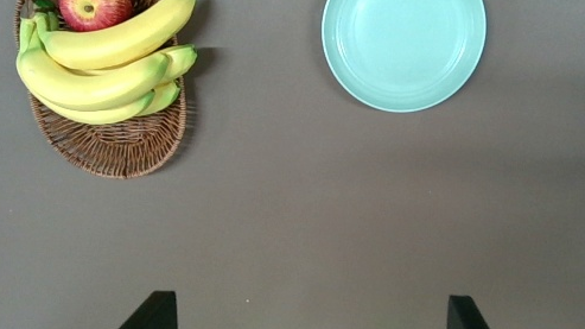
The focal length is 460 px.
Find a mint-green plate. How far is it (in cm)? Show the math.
Location: (405, 12)
Edge pixels: (322, 28), (485, 28)
Apparent size = 485 - 322 = 163 px
Physical size: about 19.8 cm
Distance = focal length * physical size / apparent size = 460 * 19.8 / 163 = 55.9 cm
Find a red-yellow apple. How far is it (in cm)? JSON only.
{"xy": [94, 2], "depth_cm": 51.6}
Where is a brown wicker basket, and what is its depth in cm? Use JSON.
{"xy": [128, 149], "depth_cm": 62.9}
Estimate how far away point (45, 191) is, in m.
0.664
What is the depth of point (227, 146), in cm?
63.4
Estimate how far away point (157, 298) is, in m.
0.142
